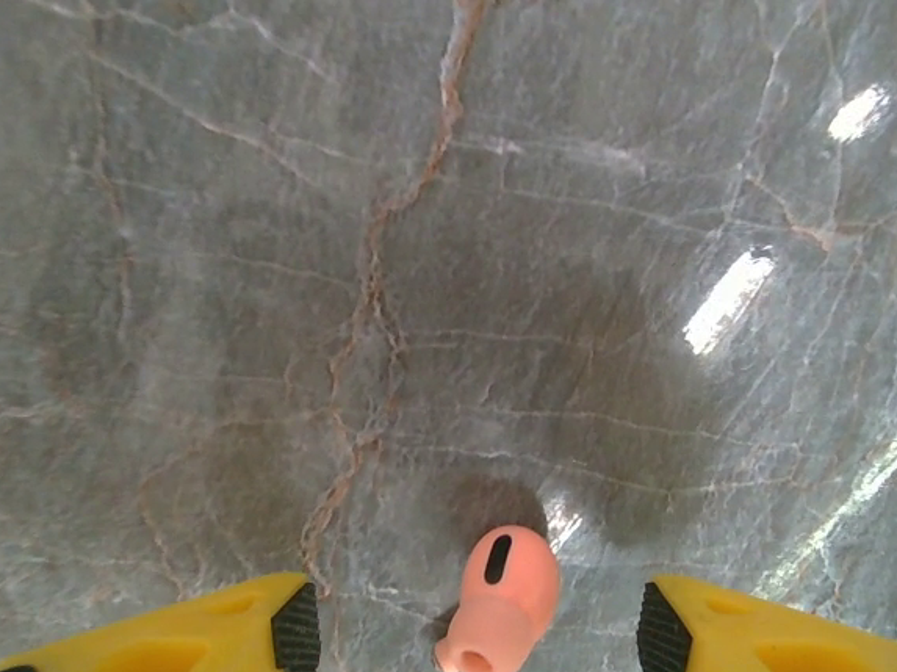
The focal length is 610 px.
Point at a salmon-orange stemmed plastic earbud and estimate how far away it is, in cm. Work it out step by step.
Location: (500, 602)
Edges: (460, 592), (550, 624)
Size in pixels = √((550 − 460)² + (624 − 592)²) = 96 px
Real size ≈ 1.5 cm
Distance = focal length × real size / size in pixels = 610 × 1.5 / 96 = 9.5 cm
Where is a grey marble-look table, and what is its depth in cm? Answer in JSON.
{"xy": [205, 235], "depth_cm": 7.8}
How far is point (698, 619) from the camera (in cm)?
7.4
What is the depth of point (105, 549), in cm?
9.7
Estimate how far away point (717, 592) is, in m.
0.082
